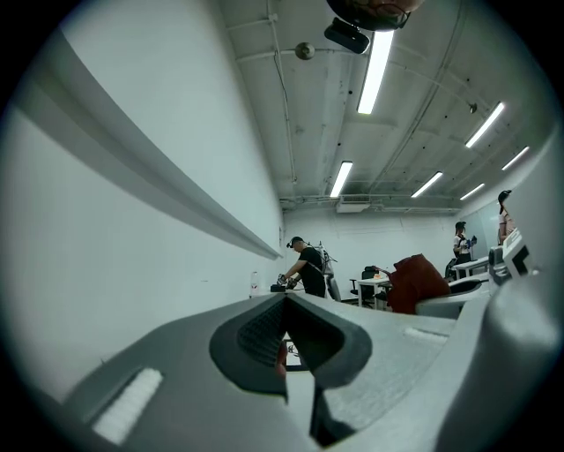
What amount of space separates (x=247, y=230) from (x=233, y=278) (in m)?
0.494

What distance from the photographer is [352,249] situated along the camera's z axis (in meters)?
3.784

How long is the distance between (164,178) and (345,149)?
3.035 m

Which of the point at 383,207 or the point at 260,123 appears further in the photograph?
the point at 383,207

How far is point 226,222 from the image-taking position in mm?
1111

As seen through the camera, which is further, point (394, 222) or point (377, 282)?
point (394, 222)

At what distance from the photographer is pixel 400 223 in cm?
381.5

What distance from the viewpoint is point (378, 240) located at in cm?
375.8

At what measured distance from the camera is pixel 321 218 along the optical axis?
4173mm

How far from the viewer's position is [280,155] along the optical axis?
2.409 meters

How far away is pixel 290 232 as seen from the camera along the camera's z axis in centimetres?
413.2

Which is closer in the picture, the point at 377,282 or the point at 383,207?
the point at 377,282

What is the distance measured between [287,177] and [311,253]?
6.451 feet

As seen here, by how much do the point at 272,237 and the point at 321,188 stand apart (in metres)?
2.078

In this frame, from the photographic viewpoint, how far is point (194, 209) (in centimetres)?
74.5

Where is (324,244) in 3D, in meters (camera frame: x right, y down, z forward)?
(1.250, 0.538, 3.915)

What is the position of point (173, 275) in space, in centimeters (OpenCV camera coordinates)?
(-55.8, 24.6, 53.8)

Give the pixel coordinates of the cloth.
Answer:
(422, 282)
